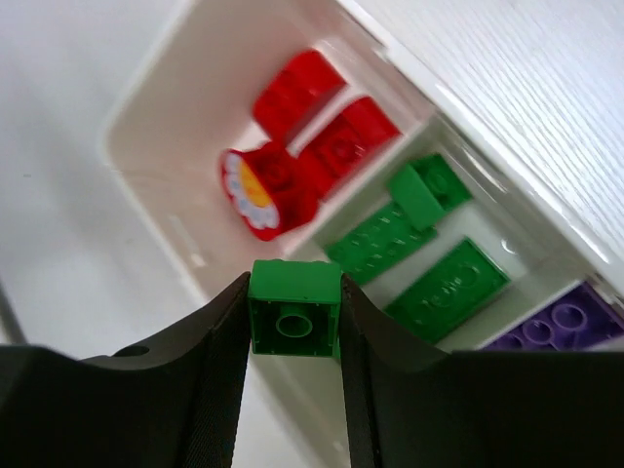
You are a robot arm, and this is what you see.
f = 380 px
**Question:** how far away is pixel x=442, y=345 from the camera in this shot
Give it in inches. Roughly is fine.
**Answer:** 8 inches

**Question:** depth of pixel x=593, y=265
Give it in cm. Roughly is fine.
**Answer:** 12 centimetres

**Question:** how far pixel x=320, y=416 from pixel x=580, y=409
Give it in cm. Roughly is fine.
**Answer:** 17 centimetres

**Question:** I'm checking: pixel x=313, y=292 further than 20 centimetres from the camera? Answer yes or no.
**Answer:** No

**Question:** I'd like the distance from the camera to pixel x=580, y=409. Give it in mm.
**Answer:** 31 millimetres

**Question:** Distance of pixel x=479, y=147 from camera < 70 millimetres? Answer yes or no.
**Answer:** No

